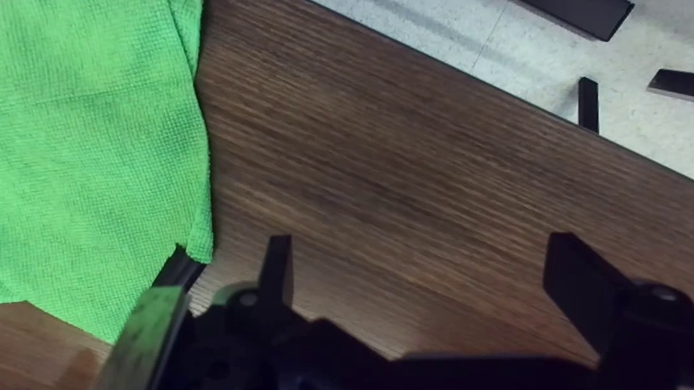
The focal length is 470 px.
From the lens, the spot at pixel 684,184 is about 22.5 centimetres away.
From the lens, the spot at pixel 344,252 is about 25.9 centimetres away.
From the lens, the spot at pixel 356,159 is about 23.7 centimetres away.
From the lens, the spot at pixel 325,37 is about 21.6 centimetres away.
From the lens, the spot at pixel 541,161 is about 22.8 centimetres away.
From the lens, the spot at pixel 428,202 is about 24.4 centimetres away.
